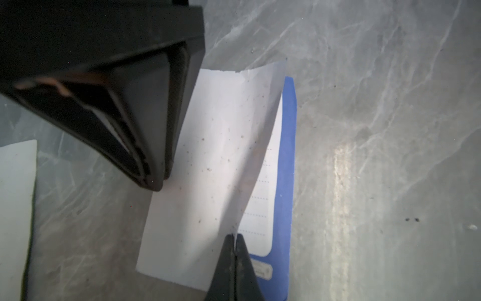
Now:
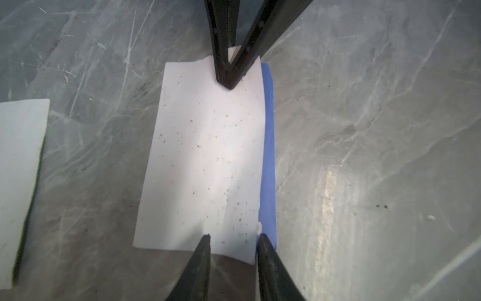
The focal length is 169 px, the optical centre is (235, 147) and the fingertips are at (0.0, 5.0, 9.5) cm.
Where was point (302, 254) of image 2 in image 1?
[325, 285]
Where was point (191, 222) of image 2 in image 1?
[194, 253]
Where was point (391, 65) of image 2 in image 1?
[404, 52]
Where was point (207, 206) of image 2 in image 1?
[212, 238]
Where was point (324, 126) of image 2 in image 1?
[334, 133]
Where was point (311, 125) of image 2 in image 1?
[319, 133]
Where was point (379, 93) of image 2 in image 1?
[393, 87]
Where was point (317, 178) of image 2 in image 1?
[333, 195]
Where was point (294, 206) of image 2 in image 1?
[310, 229]
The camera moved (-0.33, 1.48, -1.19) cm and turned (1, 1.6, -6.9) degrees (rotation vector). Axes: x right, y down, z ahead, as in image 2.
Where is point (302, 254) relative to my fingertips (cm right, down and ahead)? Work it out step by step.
Same point in image 1: (325, 285)
Lens distortion: small
With the camera's turn undone = (325, 285) rotated by (-1, -1.6, 6.9) degrees = (303, 298)
Shift in y = 298 - 254 = 44 px
Pixels from centre = 298 - 147 = 151 px
Depth = (focal length * move down - pixels from centre * move ahead) / shift = (169 * 1.48 - 151 * (-1.19)) / 44 = (250.12 - (-179.69)) / 44 = 429.81 / 44 = 9.8 cm
Right of the camera ≈ 3.9 cm
Down from the camera ≈ 5.8 cm
From the fingertips = (right, down, depth) - fingertips = (3.9, 5.8, 9.8) - (0.0, 5.0, 9.5) = (3.9, 0.8, 0.3) cm
Between the fingers? maybe
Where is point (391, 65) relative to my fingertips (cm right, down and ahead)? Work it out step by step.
Same point in image 1: (404, 52)
Lens distortion: small
With the camera's turn undone = (404, 52) rotated by (-1, -1.6, 6.9) degrees = (403, 78)
Shift in y = 78 - 65 = 13 px
Pixels from centre = 78 - 147 = -69 px
Depth = (focal length * move down - pixels from centre * move ahead) / shift = (169 * 1.48 - (-69) * (-1.19)) / 13 = (250.12 - 82.11) / 13 = 168.01 / 13 = 12.9 cm
Right of the camera ≈ 12.0 cm
Down from the camera ≈ -5.9 cm
From the fingertips = (right, down, depth) - fingertips = (12.0, -5.9, 12.9) - (0.0, 5.0, 9.5) = (12.0, -10.9, 3.4) cm
Between the fingers? no
